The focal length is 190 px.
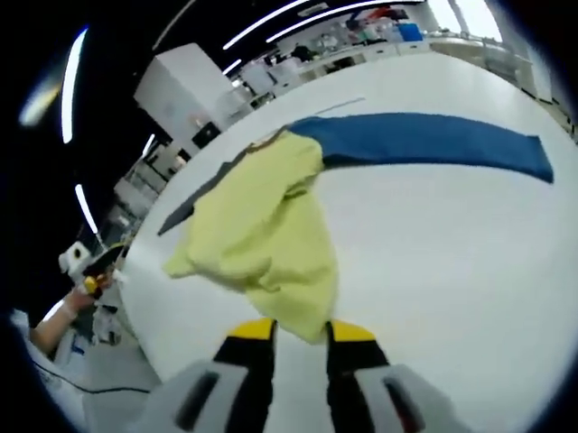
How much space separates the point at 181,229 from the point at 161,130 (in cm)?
334.4

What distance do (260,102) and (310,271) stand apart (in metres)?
3.35

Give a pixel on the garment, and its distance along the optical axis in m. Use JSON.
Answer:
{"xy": [257, 234], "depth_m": 0.191}

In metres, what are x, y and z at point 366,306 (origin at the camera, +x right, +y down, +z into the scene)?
(0.045, 0.049, 0.115)

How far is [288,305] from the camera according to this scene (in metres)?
0.14

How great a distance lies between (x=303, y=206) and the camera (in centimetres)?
19.7

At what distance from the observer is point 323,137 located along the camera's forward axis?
0.849 feet

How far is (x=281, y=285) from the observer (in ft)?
0.49

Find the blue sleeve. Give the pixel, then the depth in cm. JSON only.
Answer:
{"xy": [424, 149], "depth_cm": 15.4}

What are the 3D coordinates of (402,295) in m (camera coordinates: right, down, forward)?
(0.067, 0.041, 0.105)

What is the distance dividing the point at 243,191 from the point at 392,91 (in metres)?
0.36

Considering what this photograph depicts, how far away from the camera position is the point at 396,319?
9.9 cm

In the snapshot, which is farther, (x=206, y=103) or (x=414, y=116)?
(x=206, y=103)

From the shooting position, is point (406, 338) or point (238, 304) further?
point (238, 304)

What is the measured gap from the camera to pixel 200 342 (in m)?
0.17

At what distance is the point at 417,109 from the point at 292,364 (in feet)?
1.15

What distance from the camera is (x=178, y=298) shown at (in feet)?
0.81

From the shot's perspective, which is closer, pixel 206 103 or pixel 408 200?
pixel 408 200

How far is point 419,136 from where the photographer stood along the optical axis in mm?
168
